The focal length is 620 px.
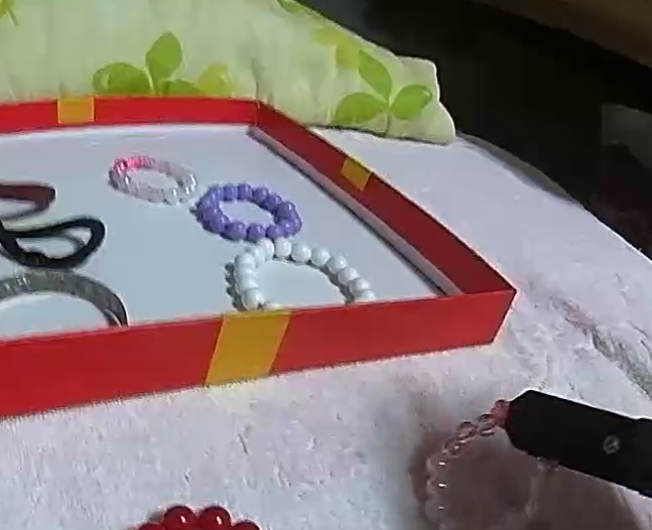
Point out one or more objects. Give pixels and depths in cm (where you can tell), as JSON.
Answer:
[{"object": "white bead bracelet", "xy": [296, 275]}, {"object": "red box", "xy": [181, 359], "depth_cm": 19.4}, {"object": "pale pink bracelet", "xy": [478, 485]}, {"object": "silver bangle", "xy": [40, 309]}]

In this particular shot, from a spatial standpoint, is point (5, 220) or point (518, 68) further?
point (518, 68)

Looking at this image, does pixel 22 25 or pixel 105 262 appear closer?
pixel 105 262

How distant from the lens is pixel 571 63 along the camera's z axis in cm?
98.7

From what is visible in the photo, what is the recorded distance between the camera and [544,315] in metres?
0.348

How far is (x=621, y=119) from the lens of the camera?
89.8 cm

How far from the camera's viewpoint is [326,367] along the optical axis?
234 mm

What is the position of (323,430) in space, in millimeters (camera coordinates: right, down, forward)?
(0, 55, 204)

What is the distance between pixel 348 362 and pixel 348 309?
0.028 meters

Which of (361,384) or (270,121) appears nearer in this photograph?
(361,384)

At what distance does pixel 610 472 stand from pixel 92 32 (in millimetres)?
437

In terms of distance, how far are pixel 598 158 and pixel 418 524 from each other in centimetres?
90.2

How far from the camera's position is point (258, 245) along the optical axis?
0.947 feet

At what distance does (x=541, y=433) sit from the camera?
0.177 meters

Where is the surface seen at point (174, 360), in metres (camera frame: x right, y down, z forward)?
(-0.048, 0.030, 0.192)

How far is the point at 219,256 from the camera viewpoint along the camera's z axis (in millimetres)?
282

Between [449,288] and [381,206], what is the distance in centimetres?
6.9

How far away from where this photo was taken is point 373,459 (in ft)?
0.652
